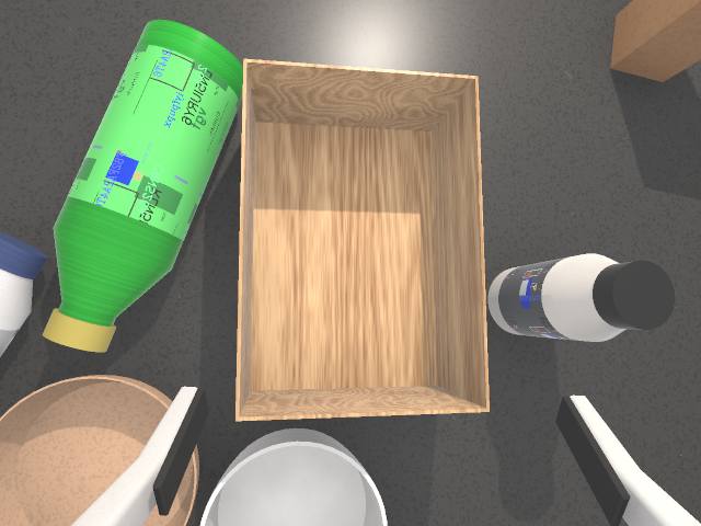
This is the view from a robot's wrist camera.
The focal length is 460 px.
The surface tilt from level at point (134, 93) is 23°.
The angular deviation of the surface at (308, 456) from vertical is 90°.
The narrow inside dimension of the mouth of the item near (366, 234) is 11 cm.
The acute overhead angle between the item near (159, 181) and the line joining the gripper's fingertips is 72°.
